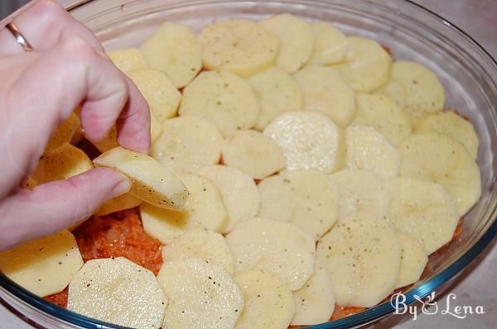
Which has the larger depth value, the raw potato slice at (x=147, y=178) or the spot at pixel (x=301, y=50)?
spot at pixel (x=301, y=50)
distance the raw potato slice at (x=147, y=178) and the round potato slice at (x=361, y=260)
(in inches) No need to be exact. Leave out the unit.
5
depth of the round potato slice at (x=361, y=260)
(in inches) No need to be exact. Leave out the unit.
20
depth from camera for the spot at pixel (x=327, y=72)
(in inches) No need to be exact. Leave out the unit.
24
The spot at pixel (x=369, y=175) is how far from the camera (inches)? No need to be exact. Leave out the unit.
22
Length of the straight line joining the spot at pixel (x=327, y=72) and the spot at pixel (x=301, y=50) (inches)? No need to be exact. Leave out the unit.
1
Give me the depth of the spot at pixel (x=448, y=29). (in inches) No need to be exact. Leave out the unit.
24
